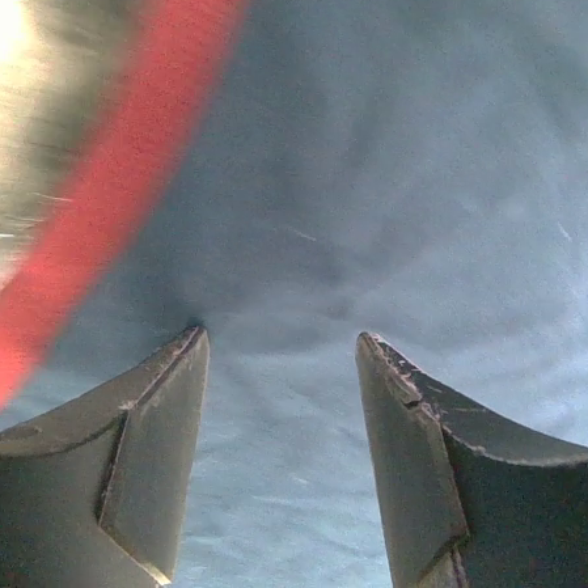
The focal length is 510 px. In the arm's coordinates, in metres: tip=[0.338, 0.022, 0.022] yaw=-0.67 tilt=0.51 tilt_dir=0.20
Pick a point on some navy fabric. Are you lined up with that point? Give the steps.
Navy fabric: at (432, 163)
Spot straight below the gripper: (268, 323)
Error right in the image: about 0.052 m
Error up in the image: about 0.046 m
Image right, in the arm's axes = (cos(yaw), sin(yaw)) = (cos(-0.67), sin(-0.67)) = (0.784, -0.621)
Image up, in the arm's axes = (-sin(yaw), cos(yaw)) = (0.621, 0.784)
Move = error right * image right + error up * image up = 0.052 * (0.784, -0.621) + 0.046 * (0.621, 0.784) = (0.069, 0.004) m
New position = tip + move = (0.338, 0.022) + (0.069, 0.004) = (0.407, 0.026) m
Distance to move = sqrt(0.069^2 + 0.004^2) = 0.069 m
Lined up (within 0.02 m)? 0.069 >= 0.02, so no
